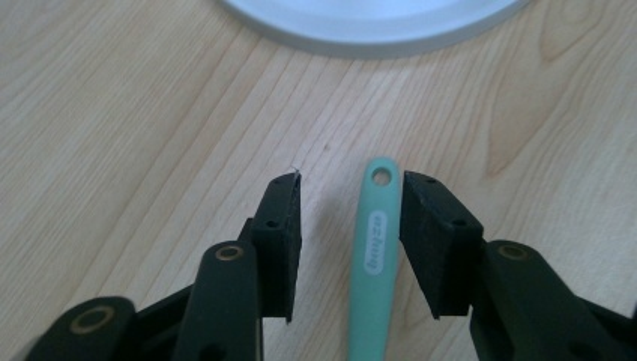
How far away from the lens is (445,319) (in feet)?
0.410

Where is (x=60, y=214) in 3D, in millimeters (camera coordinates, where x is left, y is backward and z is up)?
(119, -150, -16)

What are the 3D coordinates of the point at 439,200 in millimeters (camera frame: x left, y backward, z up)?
(-31, -83, -5)

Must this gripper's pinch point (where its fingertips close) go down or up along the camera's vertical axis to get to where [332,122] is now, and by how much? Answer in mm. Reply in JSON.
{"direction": "up", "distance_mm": 32}

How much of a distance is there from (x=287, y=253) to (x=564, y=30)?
15.0cm

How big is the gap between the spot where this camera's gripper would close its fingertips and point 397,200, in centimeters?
2.7

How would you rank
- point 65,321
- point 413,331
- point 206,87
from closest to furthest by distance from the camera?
point 65,321 < point 413,331 < point 206,87

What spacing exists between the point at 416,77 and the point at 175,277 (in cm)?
13.6

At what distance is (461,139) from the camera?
0.441ft

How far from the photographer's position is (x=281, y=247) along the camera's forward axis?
0.243ft

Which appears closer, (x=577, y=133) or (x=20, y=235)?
(x=577, y=133)

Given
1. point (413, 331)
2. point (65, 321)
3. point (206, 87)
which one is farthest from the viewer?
point (206, 87)

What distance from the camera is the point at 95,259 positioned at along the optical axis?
0.145 meters

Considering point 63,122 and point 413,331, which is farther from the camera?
point 63,122

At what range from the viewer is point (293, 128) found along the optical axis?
143 mm

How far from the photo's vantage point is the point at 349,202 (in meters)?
0.136

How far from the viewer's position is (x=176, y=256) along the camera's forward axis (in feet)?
0.462

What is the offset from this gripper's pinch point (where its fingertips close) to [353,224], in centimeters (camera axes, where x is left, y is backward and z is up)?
(-0.4, -2.2, -1.2)

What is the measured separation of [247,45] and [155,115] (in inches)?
2.12

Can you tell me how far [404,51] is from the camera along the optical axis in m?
0.139

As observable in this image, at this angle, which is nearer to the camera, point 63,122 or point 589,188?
point 589,188

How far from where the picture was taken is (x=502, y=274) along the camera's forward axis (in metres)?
0.062

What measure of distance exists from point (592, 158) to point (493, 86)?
0.155 ft

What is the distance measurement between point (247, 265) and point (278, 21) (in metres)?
0.113

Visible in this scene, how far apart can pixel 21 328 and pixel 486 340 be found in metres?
0.187

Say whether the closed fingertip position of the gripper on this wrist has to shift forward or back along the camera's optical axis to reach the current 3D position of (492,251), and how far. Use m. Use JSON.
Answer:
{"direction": "back", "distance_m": 0.044}

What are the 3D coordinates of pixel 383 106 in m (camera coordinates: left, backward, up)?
(-0.029, -0.140, 0.032)
